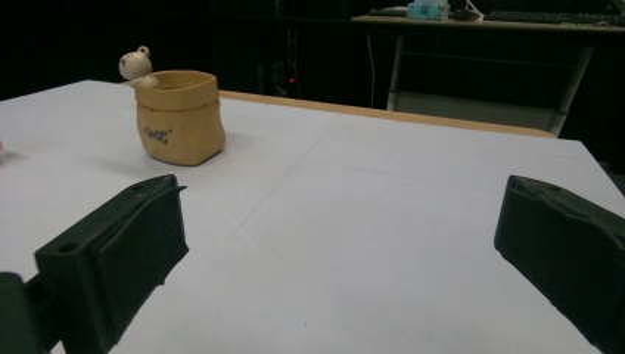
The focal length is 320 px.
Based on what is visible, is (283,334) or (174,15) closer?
(283,334)

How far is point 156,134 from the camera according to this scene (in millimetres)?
298

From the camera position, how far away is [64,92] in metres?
0.537

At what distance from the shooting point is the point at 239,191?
0.277 m

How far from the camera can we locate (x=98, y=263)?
5.8cm

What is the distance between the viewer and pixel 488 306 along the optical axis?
176 mm

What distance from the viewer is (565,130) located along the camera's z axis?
1423 millimetres

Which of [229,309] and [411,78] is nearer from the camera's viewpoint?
[229,309]

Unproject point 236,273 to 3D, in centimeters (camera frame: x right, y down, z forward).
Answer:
(-4.6, 5.9, 19.5)

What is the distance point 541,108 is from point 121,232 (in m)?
1.803

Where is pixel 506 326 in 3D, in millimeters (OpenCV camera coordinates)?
(101, 78, 165)

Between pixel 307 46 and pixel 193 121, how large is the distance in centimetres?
174.1

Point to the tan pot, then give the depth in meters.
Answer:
(180, 117), 0.288 meters

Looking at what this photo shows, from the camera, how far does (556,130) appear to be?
140.9 centimetres

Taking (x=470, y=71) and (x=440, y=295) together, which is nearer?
(x=440, y=295)

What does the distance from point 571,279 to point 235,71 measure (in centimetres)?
178.5

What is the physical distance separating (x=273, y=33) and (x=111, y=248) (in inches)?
79.51

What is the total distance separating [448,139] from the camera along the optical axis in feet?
1.230
